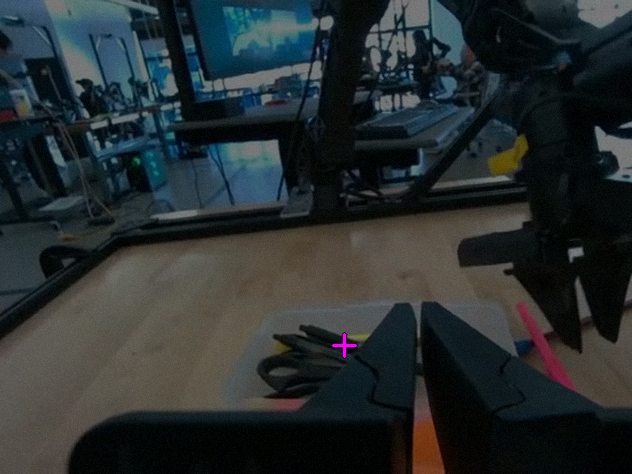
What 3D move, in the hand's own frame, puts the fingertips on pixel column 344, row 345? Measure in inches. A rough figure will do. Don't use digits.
one inch left, six inches down, nine inches forward
